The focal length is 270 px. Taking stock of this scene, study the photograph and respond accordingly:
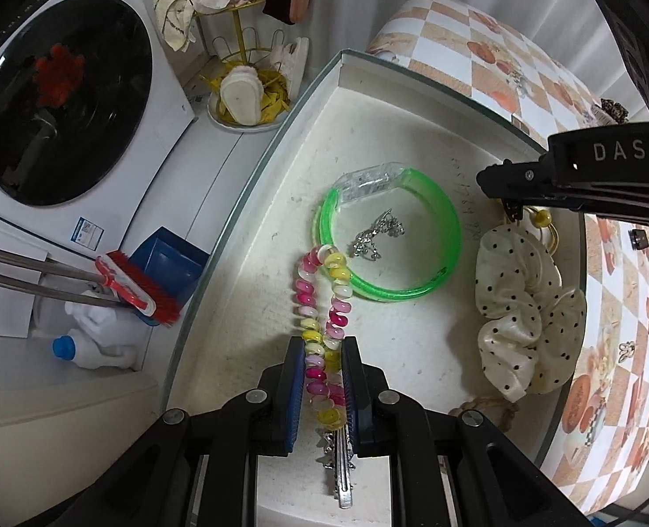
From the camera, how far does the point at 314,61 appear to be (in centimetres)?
75.6

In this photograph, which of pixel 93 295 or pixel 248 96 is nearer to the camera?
pixel 93 295

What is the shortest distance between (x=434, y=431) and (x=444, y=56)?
1.041ft

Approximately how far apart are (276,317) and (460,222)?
0.121 meters

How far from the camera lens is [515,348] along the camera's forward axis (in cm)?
10.3

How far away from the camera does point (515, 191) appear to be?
0.375 ft

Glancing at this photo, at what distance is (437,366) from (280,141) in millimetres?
144

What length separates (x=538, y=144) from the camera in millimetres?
140

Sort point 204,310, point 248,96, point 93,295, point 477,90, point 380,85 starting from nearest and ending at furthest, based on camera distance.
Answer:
1. point 204,310
2. point 380,85
3. point 477,90
4. point 93,295
5. point 248,96

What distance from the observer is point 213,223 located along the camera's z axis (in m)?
0.745

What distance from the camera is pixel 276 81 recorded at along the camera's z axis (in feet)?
2.492

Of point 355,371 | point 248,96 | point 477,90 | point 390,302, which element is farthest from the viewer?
point 248,96

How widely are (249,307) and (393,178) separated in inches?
4.10

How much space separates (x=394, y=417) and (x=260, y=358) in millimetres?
83

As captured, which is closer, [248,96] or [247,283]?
[247,283]

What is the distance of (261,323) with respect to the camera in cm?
13.3

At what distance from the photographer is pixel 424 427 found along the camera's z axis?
58 millimetres

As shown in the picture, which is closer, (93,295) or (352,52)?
(352,52)

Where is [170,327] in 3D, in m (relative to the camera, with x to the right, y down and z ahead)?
(-0.428, 0.173, 0.651)

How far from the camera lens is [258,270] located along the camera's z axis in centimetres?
14.0

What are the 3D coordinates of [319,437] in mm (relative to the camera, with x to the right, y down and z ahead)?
(-3, 90, 120)

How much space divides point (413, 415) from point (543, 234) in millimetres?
181

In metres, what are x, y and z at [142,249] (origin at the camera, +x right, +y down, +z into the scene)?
(-0.547, -0.047, 0.685)
